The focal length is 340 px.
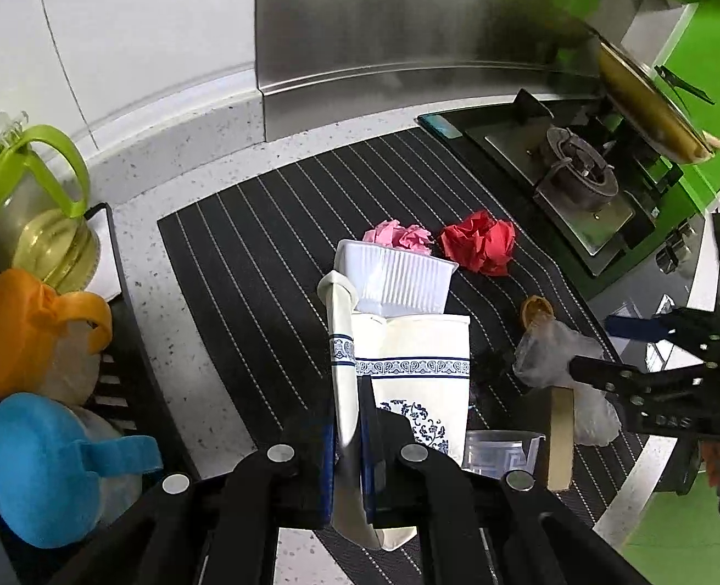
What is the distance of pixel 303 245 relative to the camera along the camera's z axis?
0.864 ft

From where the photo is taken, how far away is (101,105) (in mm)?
172

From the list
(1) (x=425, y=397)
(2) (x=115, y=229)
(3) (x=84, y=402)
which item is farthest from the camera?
(2) (x=115, y=229)

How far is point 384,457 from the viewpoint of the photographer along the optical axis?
77mm

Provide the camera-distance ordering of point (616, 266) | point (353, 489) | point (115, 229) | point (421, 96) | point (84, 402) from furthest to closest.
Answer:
point (421, 96), point (616, 266), point (115, 229), point (84, 402), point (353, 489)

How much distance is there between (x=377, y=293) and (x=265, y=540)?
0.167 meters

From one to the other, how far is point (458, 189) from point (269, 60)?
219 mm

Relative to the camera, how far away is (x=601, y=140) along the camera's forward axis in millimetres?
452

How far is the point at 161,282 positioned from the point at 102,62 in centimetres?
18.3

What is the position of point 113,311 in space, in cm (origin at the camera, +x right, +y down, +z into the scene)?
(-18.9, 1.3, 21.0)

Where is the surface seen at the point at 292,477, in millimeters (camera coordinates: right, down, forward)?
(-16, 44, 70)

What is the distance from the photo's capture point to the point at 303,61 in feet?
0.851

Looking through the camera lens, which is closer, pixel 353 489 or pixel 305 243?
pixel 353 489

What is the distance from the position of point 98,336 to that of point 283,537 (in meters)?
0.177

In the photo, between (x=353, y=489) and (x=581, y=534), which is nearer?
(x=581, y=534)

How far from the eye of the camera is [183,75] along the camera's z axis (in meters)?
0.206

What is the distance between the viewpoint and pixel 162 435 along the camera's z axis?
0.598 ft

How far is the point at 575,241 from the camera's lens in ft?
1.005

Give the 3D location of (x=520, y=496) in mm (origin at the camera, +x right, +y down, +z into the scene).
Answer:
(36, 44, 58)

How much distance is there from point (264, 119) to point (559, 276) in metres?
0.322

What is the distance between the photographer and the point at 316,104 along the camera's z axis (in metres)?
0.304

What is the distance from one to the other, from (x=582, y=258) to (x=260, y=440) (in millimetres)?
341
